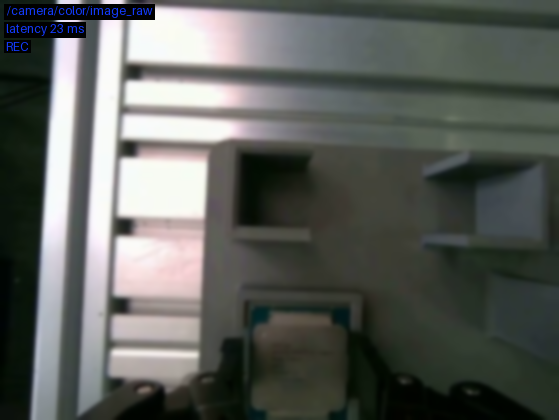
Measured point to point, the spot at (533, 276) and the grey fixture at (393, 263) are 0.073 meters apart.
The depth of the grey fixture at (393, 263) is 0.171 meters.
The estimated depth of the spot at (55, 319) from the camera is 0.172 meters.
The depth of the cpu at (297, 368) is 0.150 meters.
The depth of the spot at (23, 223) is 1.017 meters.
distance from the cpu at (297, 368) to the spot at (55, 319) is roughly 0.123 meters
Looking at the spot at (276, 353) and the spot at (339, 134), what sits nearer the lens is the spot at (276, 353).
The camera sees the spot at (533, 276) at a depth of 0.173 meters.
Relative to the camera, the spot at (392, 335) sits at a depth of 0.170 meters.
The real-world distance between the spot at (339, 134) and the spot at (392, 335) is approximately 0.105 meters.
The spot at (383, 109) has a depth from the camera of 0.182 meters.
